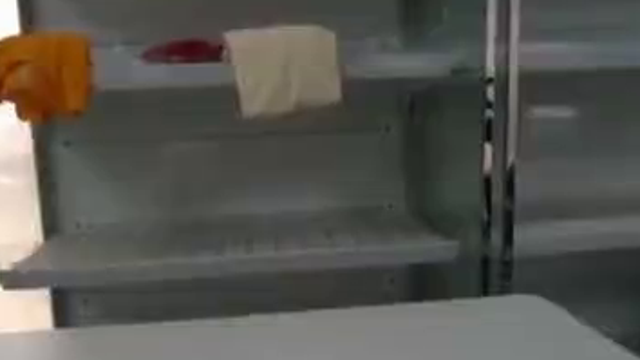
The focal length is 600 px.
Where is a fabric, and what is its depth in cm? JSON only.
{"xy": [284, 56], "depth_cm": 110.4}
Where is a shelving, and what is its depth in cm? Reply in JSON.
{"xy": [369, 237], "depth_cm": 127.2}
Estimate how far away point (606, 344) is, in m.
0.519
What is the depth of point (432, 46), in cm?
132.3
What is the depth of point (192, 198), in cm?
151.5
